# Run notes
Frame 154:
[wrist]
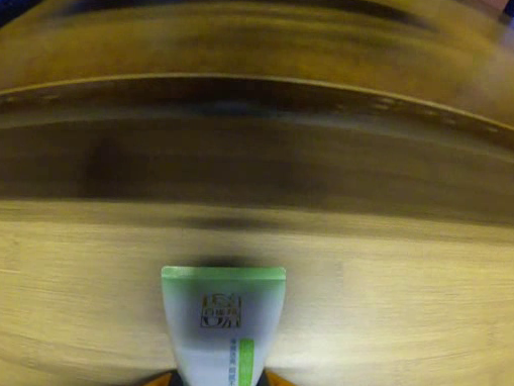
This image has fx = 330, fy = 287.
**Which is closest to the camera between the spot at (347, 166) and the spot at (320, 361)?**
The spot at (320, 361)

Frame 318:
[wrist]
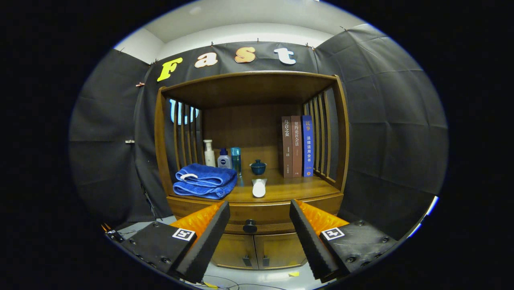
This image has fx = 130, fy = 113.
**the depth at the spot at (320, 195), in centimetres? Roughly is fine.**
32 cm

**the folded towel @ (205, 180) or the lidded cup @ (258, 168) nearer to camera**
The folded towel

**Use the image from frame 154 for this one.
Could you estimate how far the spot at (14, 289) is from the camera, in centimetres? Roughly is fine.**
14 cm

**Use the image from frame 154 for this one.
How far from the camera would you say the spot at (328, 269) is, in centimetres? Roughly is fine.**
16 cm

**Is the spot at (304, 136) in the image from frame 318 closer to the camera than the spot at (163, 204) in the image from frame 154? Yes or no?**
No

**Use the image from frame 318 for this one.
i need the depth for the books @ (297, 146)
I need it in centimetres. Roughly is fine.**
49 cm

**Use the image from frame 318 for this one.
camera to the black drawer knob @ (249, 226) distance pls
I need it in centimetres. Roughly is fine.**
28 cm

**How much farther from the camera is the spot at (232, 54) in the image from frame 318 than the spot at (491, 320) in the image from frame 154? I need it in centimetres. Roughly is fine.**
72 cm

